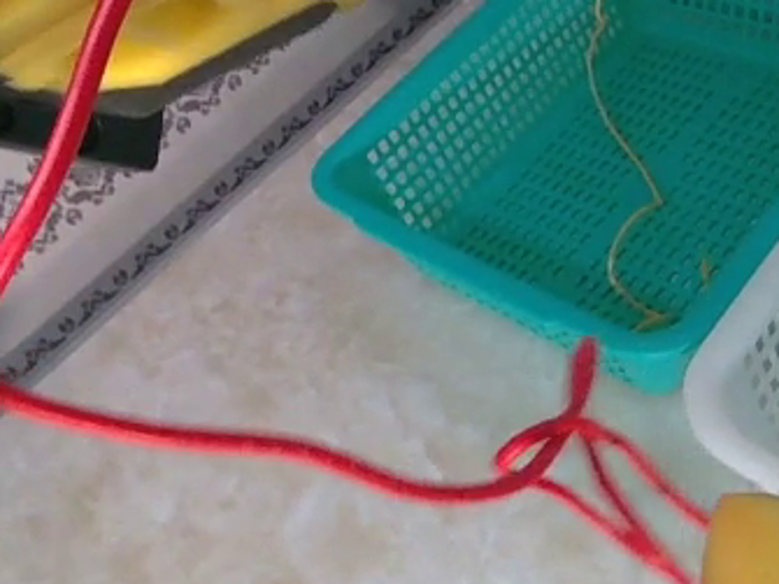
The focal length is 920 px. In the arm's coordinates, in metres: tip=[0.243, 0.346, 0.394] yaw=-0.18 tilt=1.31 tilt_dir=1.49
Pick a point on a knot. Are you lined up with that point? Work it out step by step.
Knot: at (575, 443)
Going straight down, the gripper lands: below the image
Error right in the image ≈ 0.012 m
Error up in the image ≈ 0.241 m
Image right, in the arm's axes = (cos(yaw), sin(yaw)) = (cos(-0.18), sin(-0.18)) = (0.984, -0.179)
Image up, in the arm's axes = (-sin(yaw), cos(yaw)) = (0.179, 0.984)
Move = error right * image right + error up * image up = 0.012 * (0.984, -0.179) + 0.241 * (0.179, 0.984) = (0.055, 0.235) m
Target = tip + move = (0.243, 0.346) + (0.055, 0.235) = (0.298, 0.581) m
Distance to move = sqrt(0.055^2 + 0.235^2) = 0.241 m
Lined up (within 0.02 m)? 0.241 >= 0.02, so no
